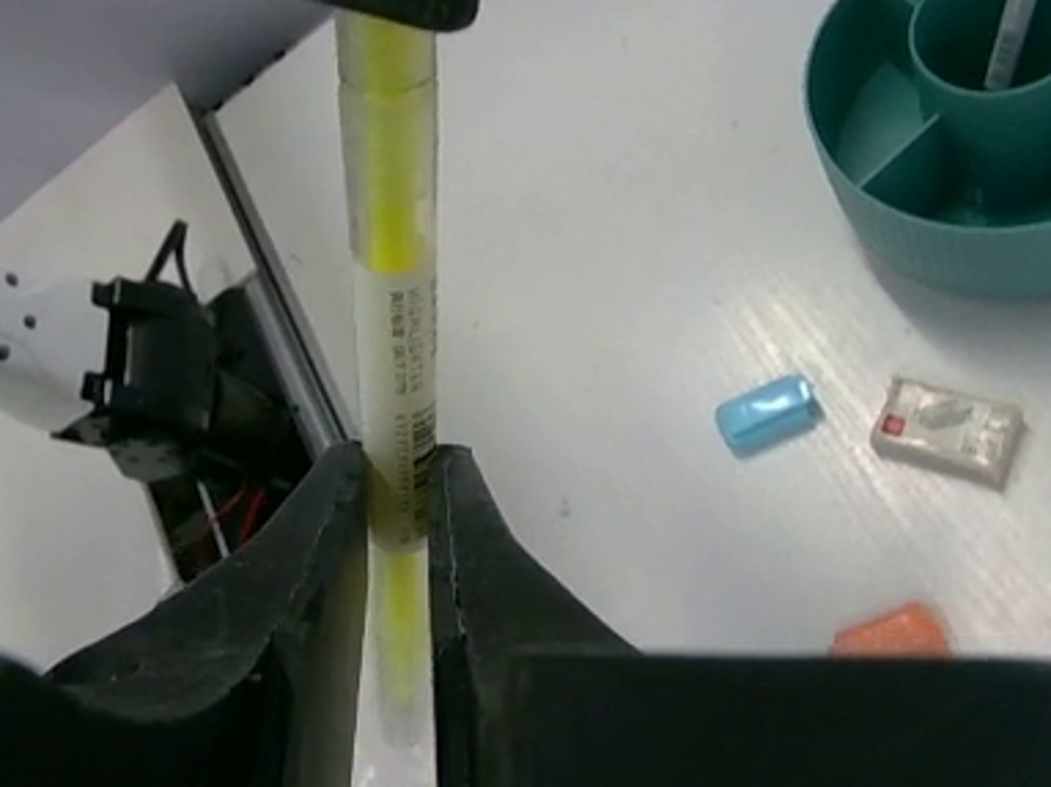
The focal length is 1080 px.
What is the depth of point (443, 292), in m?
0.613
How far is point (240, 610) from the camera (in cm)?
8.7
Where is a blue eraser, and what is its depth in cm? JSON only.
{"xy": [775, 412], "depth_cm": 48.5}
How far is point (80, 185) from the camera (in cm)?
78.8
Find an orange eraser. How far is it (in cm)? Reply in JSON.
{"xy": [906, 632], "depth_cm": 43.0}
